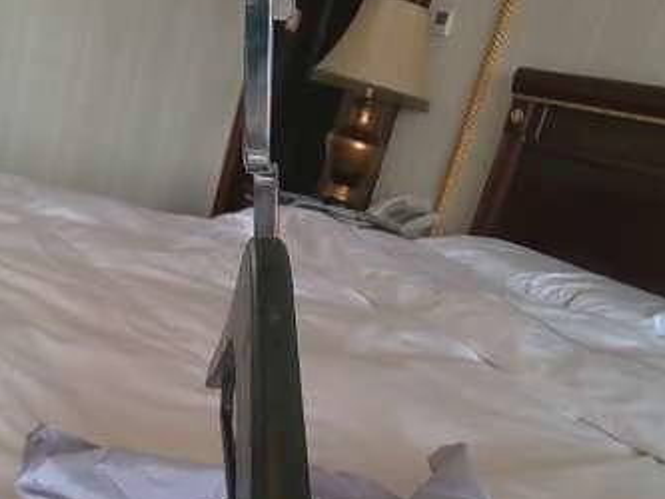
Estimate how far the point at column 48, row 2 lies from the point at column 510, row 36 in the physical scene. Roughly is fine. About 197 cm
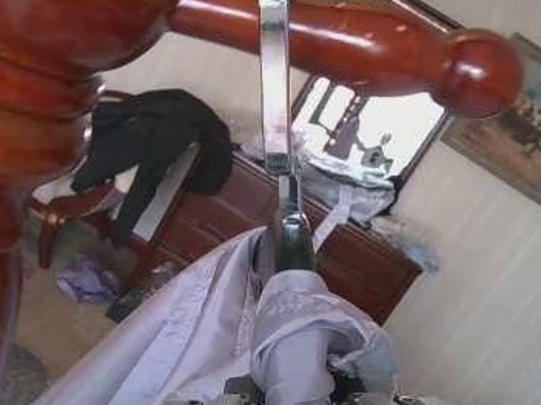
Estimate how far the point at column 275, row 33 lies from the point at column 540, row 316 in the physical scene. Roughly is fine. About 345 cm
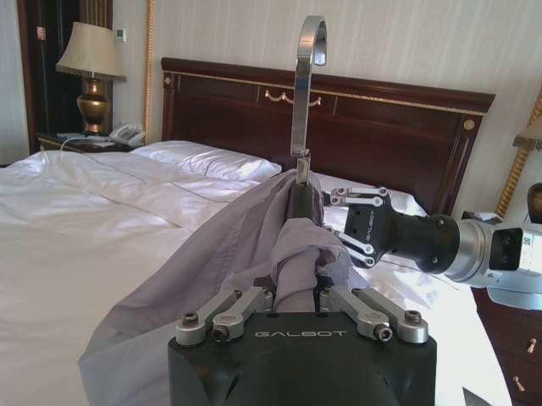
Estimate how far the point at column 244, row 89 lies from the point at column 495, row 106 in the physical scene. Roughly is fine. About 134 cm
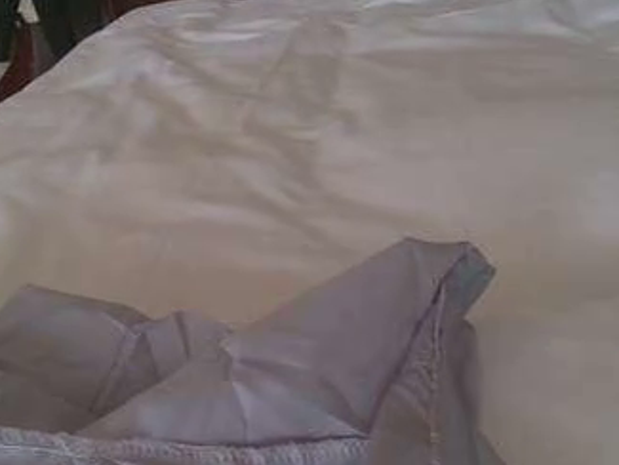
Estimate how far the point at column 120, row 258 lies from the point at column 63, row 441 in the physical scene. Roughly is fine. About 25 cm
